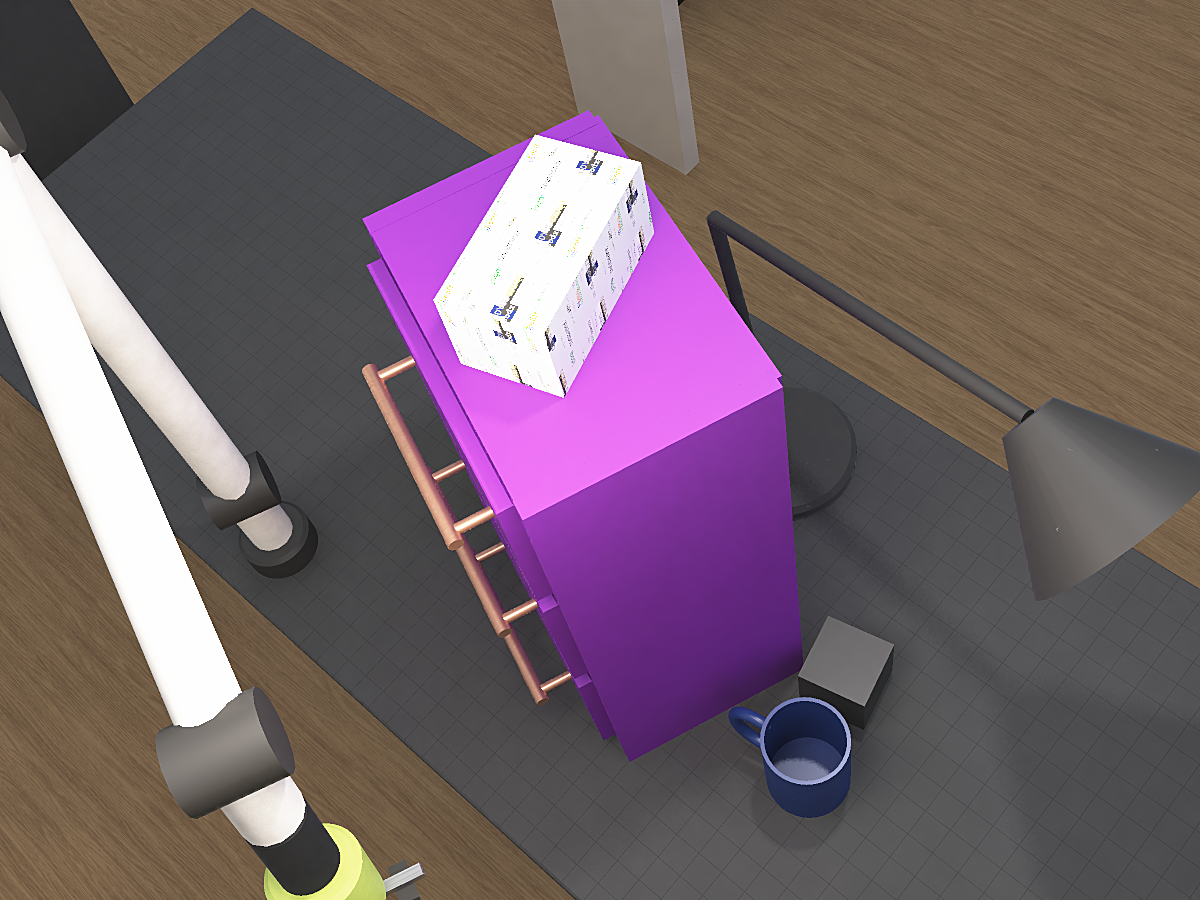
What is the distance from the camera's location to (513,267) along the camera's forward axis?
0.793m

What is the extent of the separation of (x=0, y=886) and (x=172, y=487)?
1.105 m

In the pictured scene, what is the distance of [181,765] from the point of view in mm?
734

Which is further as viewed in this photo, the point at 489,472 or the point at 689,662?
the point at 689,662

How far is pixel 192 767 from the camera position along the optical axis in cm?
73.4

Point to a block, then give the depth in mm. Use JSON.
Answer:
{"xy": [847, 670], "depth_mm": 1127}

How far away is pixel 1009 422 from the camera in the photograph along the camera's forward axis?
2.274m

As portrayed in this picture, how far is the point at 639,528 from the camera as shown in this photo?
859mm

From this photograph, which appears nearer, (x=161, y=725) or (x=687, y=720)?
(x=687, y=720)

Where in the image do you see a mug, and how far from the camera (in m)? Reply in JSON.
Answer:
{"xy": [801, 753], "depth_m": 1.154}

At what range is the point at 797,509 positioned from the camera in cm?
125.3

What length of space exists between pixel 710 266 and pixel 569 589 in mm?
1711

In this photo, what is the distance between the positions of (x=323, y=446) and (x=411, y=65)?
171.8cm

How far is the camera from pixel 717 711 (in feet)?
3.868

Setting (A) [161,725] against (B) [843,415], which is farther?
(A) [161,725]

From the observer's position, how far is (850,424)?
50.79 inches

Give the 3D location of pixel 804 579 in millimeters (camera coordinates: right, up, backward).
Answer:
(182, -115, -1235)

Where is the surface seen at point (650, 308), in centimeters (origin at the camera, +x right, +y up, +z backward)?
(3.1, 8.6, -84.8)

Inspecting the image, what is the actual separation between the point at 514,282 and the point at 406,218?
0.160 metres
